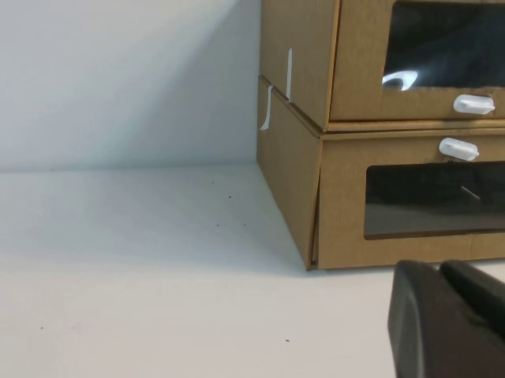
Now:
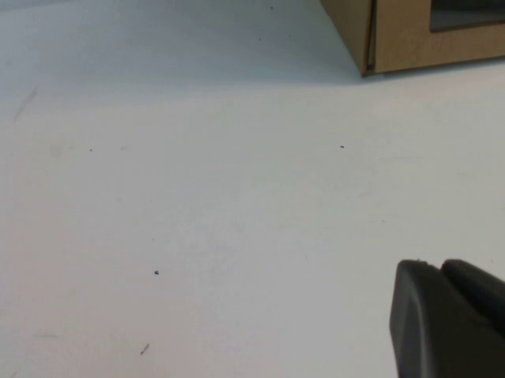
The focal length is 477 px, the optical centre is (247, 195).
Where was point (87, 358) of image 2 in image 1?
out of view
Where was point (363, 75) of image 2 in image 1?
[307, 269]
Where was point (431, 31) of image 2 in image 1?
[365, 238]
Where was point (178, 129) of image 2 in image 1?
[131, 310]
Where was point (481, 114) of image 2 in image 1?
hidden
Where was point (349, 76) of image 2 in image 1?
[295, 268]
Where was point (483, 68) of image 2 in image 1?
hidden
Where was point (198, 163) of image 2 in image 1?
[147, 348]
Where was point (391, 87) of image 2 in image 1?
[332, 283]
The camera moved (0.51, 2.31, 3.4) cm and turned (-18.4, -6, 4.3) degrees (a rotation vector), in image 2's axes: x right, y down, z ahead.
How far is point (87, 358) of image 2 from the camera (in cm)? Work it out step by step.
In image 1: out of view, so can't triangulate
Estimated depth ≈ 25.1 cm
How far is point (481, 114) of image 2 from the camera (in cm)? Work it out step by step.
In image 1: hidden, so can't triangulate
Estimated depth ≈ 37.9 cm
